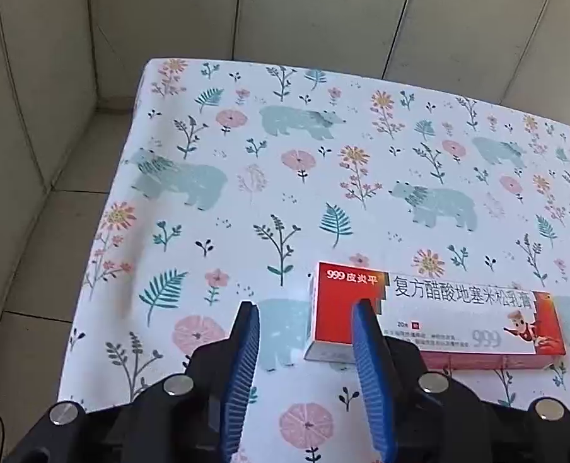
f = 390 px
1. Point x=46, y=356 — depth? Answer in inches. Reply in plain English.
Looking through the camera, point x=46, y=356 is about 22.7in away.
2. How far does the red medicine box at x=437, y=323 lie from the point of view of this shot? Answer in inches. Reply in plain English.
The red medicine box at x=437, y=323 appears at a camera distance of 6.4in.
3. How far from the camera would you say the floral table at x=247, y=139 is? Answer in inches. Reply in plain English.
The estimated depth of the floral table at x=247, y=139 from the camera is 10.4in.
4. Compare point x=521, y=88 with point x=142, y=293: which one is closer to the camera? Reply in plain English.
Out of point x=521, y=88 and point x=142, y=293, closest to the camera is point x=142, y=293.
5. need distance the floral table at x=247, y=139 to point x=521, y=88
Answer in inches. Reply in plain English.
The Euclidean distance from the floral table at x=247, y=139 to point x=521, y=88 measures 42.2in.
6. Depth estimate for point x=167, y=330, please. Answer in inches. Reply in plain English.
The distance from the camera to point x=167, y=330 comes out to 6.6in.
